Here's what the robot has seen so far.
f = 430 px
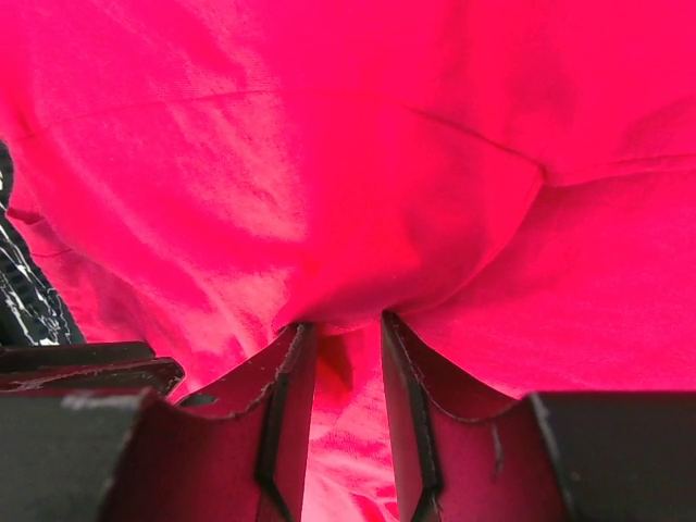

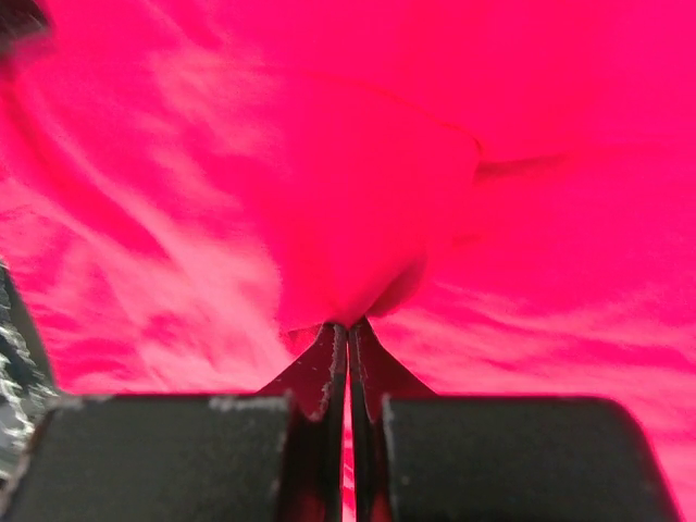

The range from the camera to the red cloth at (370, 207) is 15.4 cm.
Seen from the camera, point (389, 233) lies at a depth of 15.5 cm.
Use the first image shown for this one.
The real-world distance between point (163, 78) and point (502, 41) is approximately 11.0 cm.
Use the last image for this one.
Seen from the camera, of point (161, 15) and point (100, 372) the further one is point (100, 372).
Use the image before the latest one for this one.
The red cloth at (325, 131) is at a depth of 12.5 cm.
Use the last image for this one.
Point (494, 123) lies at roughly 13.2 cm from the camera.
